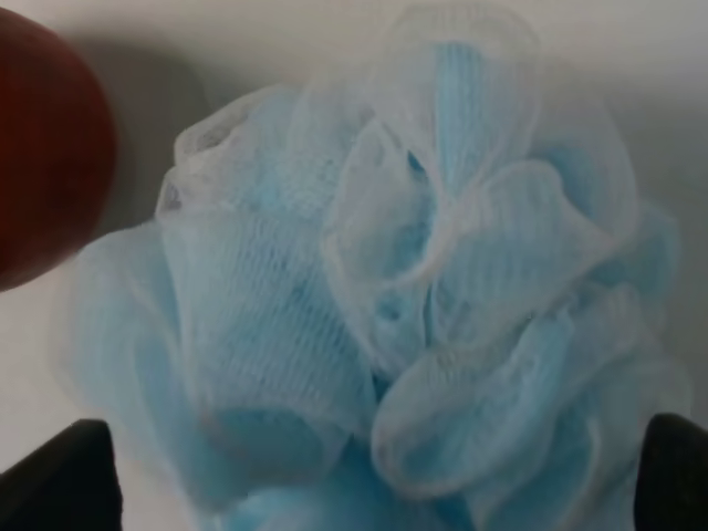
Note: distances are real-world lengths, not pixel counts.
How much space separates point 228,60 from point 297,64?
22 millimetres

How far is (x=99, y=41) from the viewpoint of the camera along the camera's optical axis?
0.705 ft

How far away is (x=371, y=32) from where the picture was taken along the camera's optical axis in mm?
210

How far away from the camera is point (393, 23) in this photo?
20.8cm

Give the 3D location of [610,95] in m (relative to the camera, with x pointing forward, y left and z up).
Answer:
(0.222, -0.083, 0.056)

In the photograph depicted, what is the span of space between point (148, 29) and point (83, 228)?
2.62 inches

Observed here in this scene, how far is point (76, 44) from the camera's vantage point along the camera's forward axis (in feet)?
0.704

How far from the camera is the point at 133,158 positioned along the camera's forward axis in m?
0.226

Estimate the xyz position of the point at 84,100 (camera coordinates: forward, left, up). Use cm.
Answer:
(19.2, 7.7, 4.7)

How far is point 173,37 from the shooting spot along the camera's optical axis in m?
0.216

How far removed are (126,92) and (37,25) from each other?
34 mm

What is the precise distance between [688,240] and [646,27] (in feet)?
0.238

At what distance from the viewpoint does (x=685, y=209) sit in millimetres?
231

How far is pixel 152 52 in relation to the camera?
0.710 feet

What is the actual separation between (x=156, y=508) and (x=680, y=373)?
202 millimetres

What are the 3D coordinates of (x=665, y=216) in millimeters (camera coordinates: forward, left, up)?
(226, -102, 17)

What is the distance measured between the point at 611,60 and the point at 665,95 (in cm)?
2.2

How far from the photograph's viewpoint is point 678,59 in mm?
220
